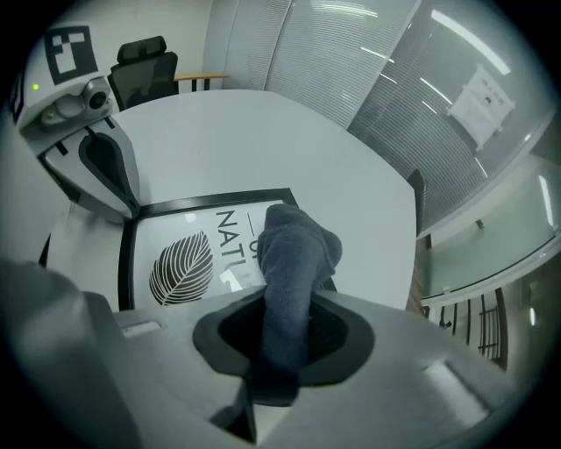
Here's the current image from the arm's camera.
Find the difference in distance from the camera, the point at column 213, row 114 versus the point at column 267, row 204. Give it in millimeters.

116

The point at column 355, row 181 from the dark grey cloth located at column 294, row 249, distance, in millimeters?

278

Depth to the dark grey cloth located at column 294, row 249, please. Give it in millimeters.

96

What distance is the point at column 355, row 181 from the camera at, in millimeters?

286

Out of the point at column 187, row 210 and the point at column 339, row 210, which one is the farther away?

point at column 339, row 210

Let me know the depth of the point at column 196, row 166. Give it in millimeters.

174

